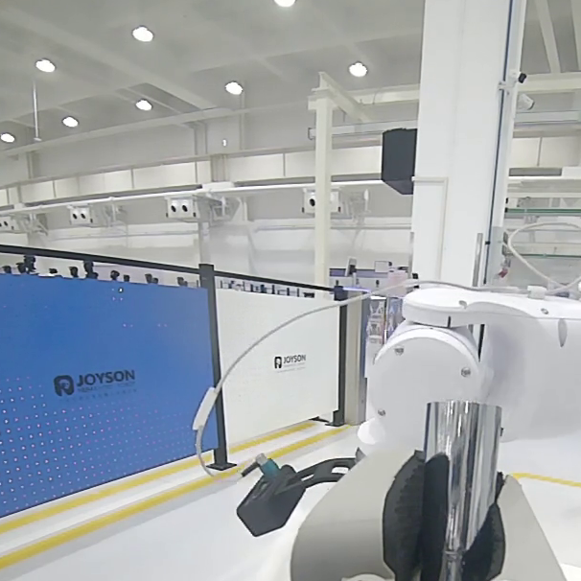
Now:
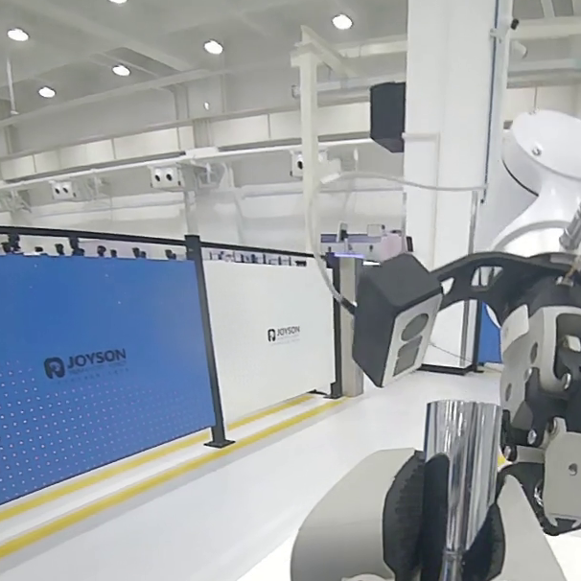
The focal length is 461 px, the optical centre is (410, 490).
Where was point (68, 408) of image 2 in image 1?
[74, 425]
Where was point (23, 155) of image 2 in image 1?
[43, 180]
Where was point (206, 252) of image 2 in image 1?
[218, 281]
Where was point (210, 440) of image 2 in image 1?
[212, 462]
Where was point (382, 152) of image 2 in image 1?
[391, 194]
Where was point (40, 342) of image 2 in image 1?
[51, 360]
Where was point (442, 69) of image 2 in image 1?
[452, 118]
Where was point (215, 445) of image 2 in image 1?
[217, 467]
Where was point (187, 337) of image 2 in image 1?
[195, 361]
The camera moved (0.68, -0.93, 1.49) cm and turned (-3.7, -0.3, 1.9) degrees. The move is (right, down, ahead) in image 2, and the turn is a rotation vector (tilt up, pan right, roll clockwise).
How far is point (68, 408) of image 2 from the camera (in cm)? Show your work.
Same point in image 1: (74, 425)
Lens distortion: too large to triangulate
Estimated depth ≈ 200.3 cm
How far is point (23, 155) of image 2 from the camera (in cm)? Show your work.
Same point in image 1: (43, 180)
Lens distortion: too large to triangulate
Estimated depth ≈ 540.8 cm
